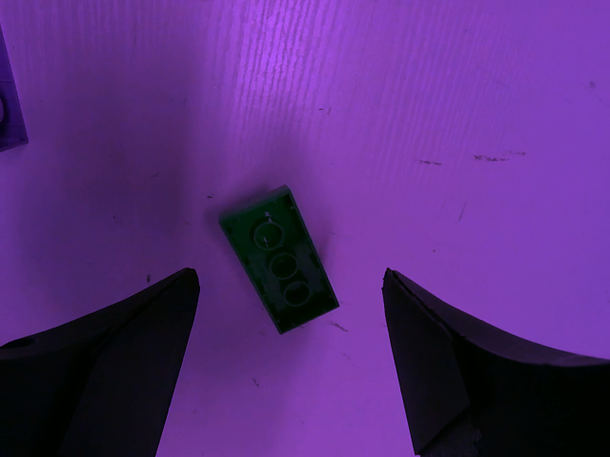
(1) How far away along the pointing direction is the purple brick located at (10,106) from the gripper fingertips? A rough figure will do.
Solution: about 46mm
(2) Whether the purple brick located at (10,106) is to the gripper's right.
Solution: no
